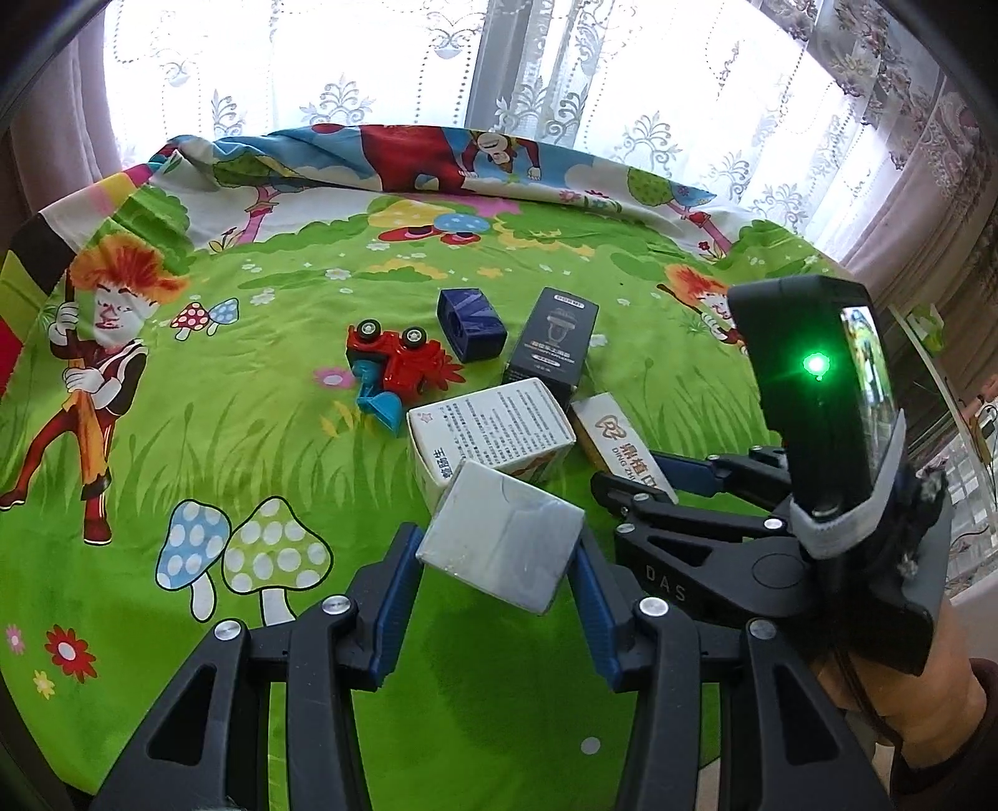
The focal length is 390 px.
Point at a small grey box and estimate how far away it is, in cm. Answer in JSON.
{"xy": [501, 553], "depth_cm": 10.2}
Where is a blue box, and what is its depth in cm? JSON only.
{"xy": [471, 323], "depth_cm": 22.7}
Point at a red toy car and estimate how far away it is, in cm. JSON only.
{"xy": [398, 366], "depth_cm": 19.6}
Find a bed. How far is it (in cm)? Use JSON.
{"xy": [261, 448], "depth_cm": 18.2}
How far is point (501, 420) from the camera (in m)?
0.17
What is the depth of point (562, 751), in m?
0.13
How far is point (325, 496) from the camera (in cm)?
17.5
